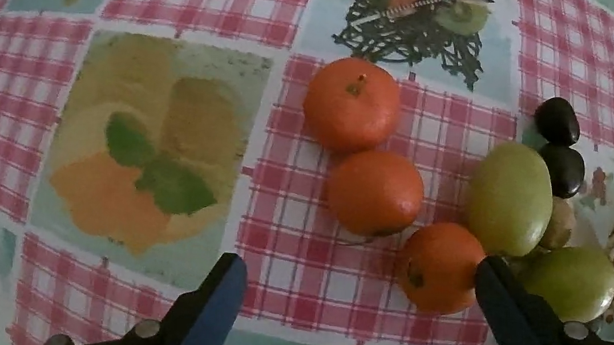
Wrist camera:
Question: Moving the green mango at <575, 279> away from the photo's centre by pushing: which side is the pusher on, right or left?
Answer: left

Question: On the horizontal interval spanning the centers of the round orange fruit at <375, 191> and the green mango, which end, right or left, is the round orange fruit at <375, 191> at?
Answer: left

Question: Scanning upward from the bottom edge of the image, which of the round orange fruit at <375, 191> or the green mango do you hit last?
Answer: the round orange fruit

